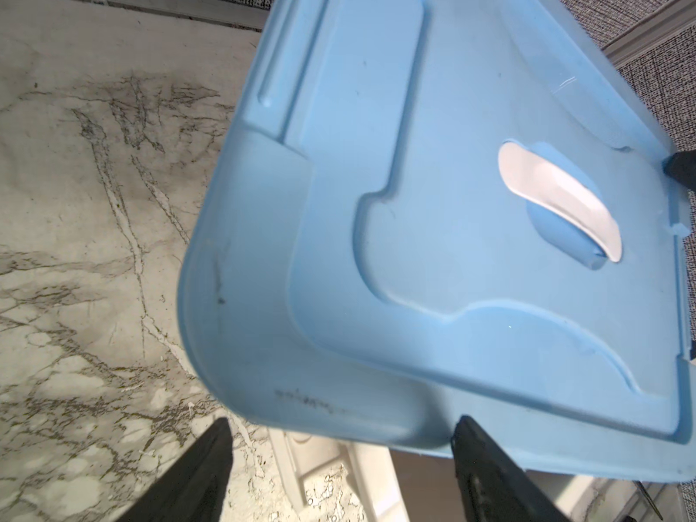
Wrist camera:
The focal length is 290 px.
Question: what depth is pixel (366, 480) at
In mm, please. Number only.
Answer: 103

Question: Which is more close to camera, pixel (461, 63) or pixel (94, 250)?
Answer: pixel (461, 63)

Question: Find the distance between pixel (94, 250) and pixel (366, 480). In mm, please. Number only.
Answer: 236

